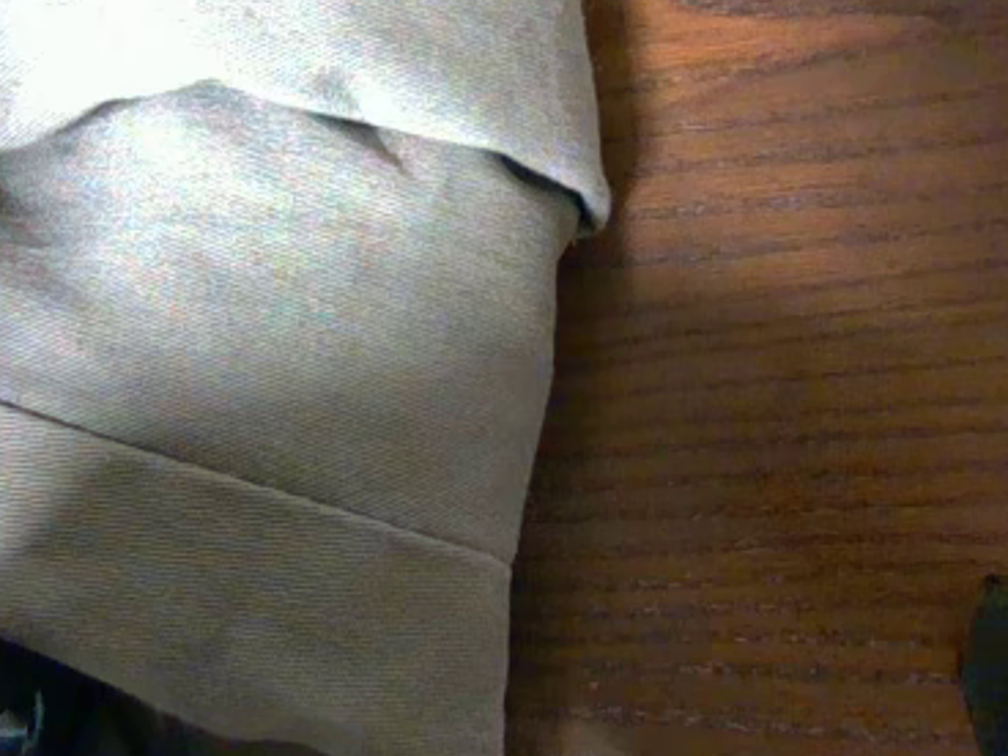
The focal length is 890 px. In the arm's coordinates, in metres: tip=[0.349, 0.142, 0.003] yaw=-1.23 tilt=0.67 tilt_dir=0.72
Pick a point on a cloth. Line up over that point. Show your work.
Cloth: pixel (119, 409)
Where the gripper would land: (527, 645)
Gap right in the image ≈ -0.034 m
Gap up in the image ≈ 0.024 m
Image right, in the arm's axes = (cos(yaw), sin(yaw)) = (cos(-1.23), sin(-1.23)) = (0.334, -0.942)
Image up, in the arm's axes = (-sin(yaw), cos(yaw)) = (0.942, 0.334)
Move = gap right × image right + gap up × image up = -0.034 × (0.334, -0.942) + 0.024 × (0.942, 0.334) = (0.011, 0.040) m
New position = tip + move = (0.349, 0.142) + (0.011, 0.040) = (0.360, 0.182) m
Length of the move = √(0.011² + 0.040²) = 0.041 m
Lined up to begin with (within 0.02 m)? 0.041 ≥ 0.02, so no
